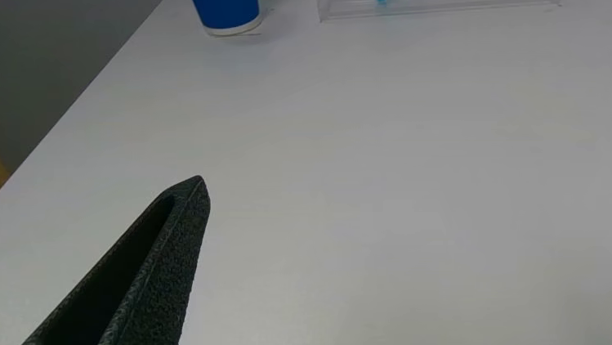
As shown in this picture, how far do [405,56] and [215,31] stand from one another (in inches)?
7.90

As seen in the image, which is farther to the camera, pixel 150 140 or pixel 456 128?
pixel 150 140

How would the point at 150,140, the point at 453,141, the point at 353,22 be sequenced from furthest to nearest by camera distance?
1. the point at 353,22
2. the point at 150,140
3. the point at 453,141

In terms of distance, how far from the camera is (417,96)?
0.400 metres

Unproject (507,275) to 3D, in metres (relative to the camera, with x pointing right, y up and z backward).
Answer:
(0.102, -0.052, -0.253)

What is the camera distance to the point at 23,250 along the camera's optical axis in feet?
1.117

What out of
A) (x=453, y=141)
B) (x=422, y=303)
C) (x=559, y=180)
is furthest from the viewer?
(x=453, y=141)

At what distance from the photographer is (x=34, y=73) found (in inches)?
36.10

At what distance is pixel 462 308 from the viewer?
0.799 ft

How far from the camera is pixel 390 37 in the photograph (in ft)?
1.603

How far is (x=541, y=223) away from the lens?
27.6 cm

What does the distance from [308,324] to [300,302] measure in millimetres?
15

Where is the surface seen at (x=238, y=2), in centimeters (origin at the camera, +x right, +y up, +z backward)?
(-6.1, 16.2, -53.1)

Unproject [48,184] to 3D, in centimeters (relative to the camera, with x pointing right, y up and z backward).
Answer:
(-17.6, -0.9, -39.2)

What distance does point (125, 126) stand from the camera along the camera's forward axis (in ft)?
1.438

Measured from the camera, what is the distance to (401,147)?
35.3 cm

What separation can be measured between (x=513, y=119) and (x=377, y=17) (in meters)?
0.225

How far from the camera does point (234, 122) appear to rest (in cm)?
41.5

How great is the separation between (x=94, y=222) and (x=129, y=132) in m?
0.102

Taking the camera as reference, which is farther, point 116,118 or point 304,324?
point 116,118

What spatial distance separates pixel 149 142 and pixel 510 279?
0.919ft

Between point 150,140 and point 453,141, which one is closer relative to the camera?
point 453,141

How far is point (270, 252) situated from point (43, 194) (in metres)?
0.181
